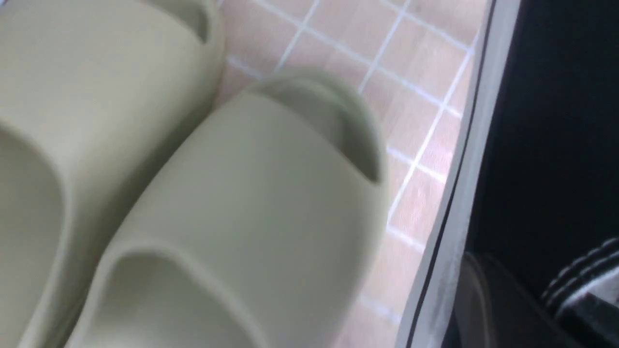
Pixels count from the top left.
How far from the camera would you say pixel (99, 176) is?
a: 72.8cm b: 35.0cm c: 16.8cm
c: 16.8cm

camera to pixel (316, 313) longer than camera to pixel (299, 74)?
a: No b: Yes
a: No

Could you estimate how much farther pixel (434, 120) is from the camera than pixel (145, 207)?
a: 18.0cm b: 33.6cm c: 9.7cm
c: 9.7cm

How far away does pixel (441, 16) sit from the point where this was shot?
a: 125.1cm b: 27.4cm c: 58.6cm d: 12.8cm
b: 27.4cm

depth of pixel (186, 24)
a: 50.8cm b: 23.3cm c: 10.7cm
b: 23.3cm

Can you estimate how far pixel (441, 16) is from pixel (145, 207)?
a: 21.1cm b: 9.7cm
a: 21.1cm

